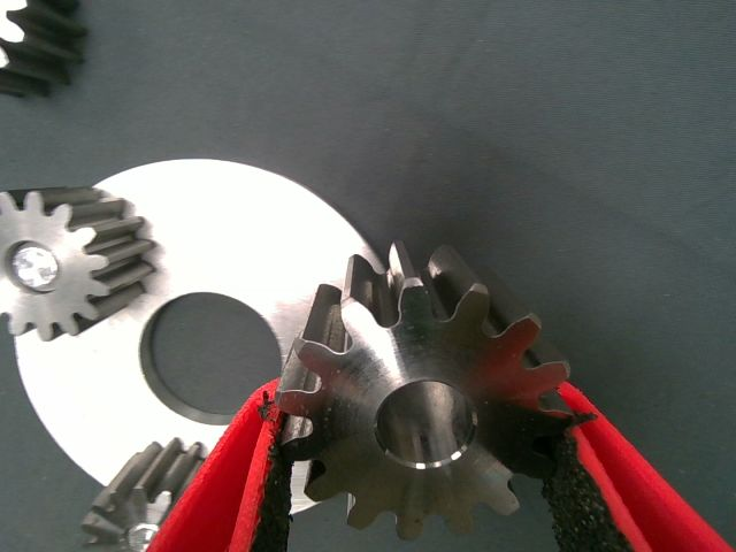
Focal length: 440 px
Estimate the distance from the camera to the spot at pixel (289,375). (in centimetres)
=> About 7.7 centimeters
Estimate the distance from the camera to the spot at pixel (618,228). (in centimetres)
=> About 15.5 centimeters
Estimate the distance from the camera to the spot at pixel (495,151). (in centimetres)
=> About 14.9 centimeters
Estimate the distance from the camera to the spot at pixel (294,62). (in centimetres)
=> About 14.2 centimeters
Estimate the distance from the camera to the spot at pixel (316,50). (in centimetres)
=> About 14.2 centimeters
